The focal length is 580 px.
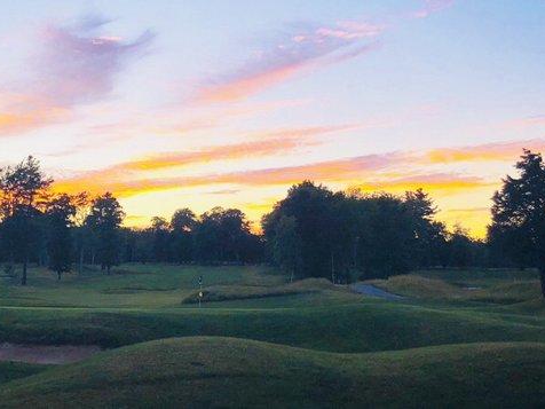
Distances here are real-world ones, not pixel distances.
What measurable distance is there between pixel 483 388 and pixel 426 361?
3.39 meters

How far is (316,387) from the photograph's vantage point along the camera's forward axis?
76.4 feet

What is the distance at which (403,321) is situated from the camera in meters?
37.3

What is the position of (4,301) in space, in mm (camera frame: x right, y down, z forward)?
(-24288, 8809, 52216)

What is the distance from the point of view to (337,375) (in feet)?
81.1

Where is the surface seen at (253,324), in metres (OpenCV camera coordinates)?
(-1.23, 7.78, 37.67)

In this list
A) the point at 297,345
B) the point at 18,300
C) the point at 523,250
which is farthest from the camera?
the point at 523,250

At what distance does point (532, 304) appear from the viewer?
175 feet

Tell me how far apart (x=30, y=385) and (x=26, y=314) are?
16.4 m

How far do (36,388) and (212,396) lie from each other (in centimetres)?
747

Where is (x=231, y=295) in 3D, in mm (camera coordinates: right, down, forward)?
(-4371, 9717, 62456)

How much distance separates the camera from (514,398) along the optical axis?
22.3 metres

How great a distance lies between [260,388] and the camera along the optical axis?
22.6 metres

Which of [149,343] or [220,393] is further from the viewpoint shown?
[149,343]

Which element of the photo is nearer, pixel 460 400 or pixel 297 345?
pixel 460 400

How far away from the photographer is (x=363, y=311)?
39.6m

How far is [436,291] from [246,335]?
155 feet

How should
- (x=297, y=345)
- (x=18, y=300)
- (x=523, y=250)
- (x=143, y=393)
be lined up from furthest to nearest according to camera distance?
1. (x=523, y=250)
2. (x=18, y=300)
3. (x=297, y=345)
4. (x=143, y=393)

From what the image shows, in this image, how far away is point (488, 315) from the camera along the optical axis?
4203 centimetres

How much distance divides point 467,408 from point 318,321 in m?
16.8

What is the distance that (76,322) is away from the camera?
36729 mm

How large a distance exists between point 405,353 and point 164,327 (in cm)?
1571

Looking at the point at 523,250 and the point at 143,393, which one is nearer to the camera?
the point at 143,393
